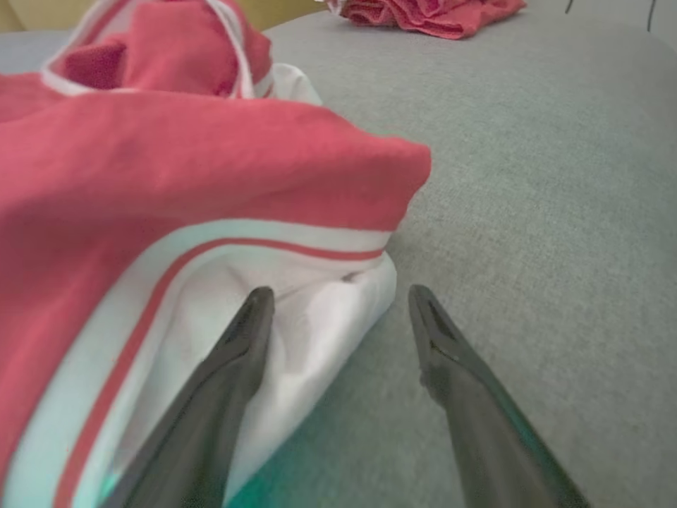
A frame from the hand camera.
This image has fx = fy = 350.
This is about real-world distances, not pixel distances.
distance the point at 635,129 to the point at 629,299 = 14 cm
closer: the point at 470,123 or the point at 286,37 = The point at 470,123
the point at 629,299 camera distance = 13 cm
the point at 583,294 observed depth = 13 cm
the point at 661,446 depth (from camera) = 10 cm
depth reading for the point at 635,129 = 21 cm
